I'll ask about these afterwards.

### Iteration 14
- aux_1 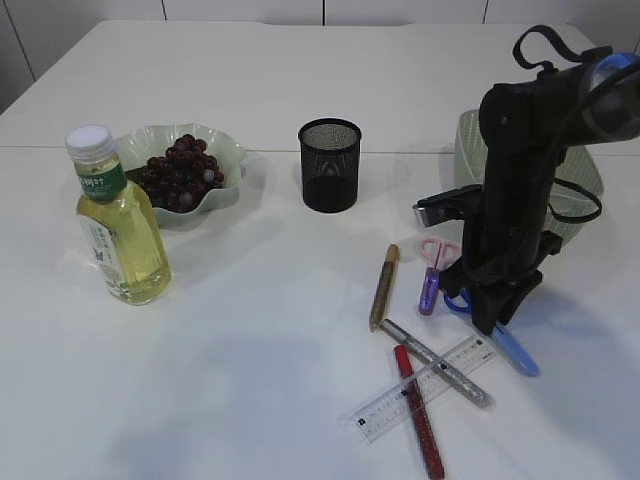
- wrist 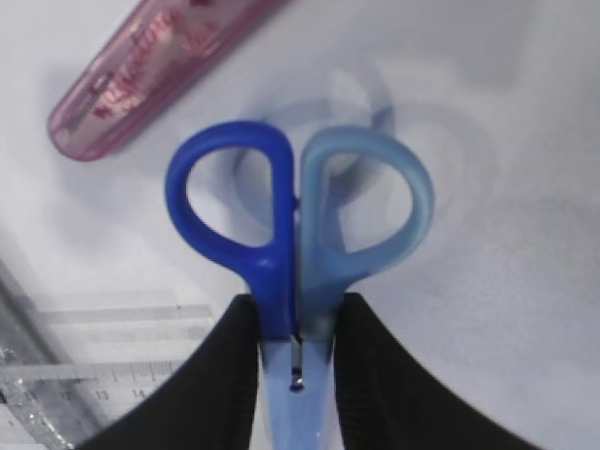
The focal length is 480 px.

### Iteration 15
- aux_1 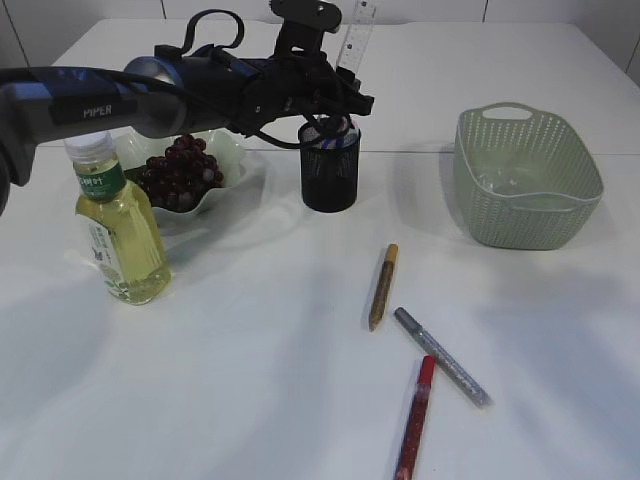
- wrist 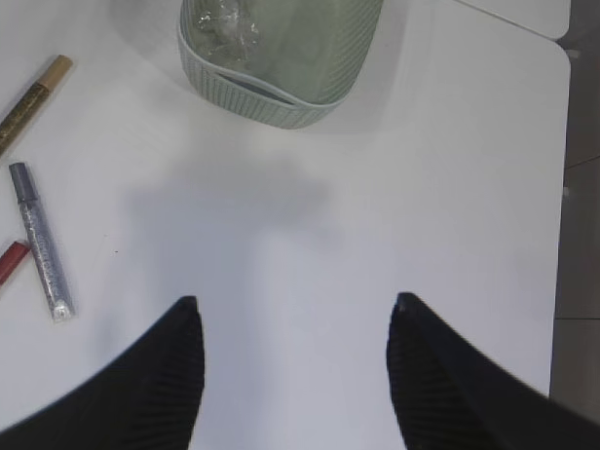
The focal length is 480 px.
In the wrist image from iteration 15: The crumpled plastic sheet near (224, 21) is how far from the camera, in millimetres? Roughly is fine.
419 mm
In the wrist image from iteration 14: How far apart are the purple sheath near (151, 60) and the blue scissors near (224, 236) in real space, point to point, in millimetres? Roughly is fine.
45 mm
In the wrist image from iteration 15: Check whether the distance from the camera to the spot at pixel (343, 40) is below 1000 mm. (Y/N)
Y
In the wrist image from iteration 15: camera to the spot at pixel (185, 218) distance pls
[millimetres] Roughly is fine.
419 mm
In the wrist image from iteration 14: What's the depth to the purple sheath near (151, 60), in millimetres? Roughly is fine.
91 mm
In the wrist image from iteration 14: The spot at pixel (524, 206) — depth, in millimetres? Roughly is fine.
109 mm
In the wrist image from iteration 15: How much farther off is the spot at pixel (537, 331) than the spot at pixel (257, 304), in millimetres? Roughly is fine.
71 mm
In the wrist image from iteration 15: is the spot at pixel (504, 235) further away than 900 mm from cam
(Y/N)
N
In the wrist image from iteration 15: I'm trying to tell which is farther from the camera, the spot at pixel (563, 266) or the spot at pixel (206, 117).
the spot at pixel (563, 266)
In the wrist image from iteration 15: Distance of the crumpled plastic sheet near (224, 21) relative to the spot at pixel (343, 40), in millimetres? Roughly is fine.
118 mm
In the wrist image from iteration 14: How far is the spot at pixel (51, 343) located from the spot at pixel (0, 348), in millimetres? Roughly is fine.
14 mm
